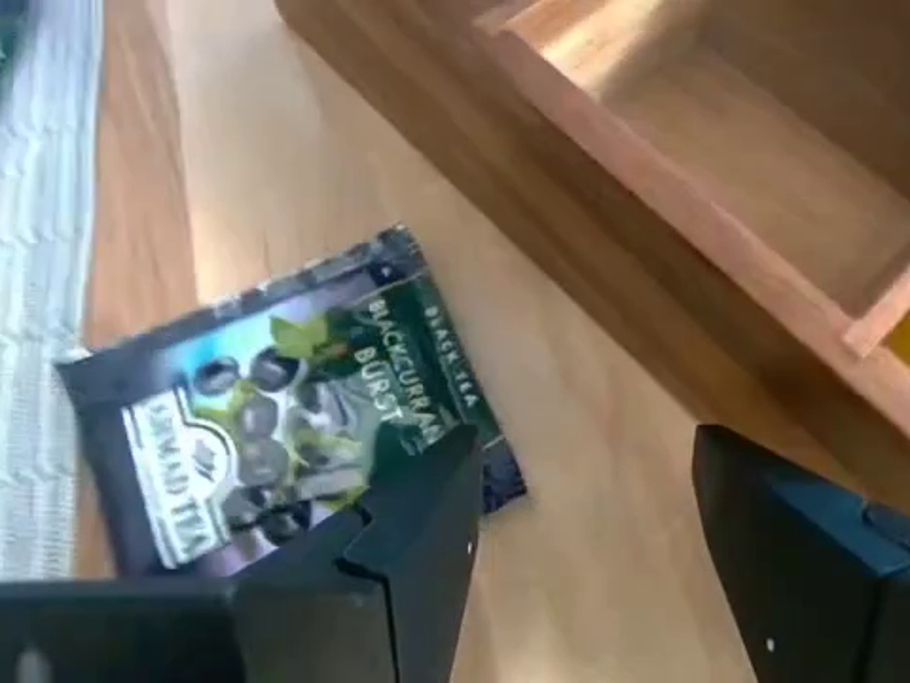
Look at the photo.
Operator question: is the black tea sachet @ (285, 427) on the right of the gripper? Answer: No.
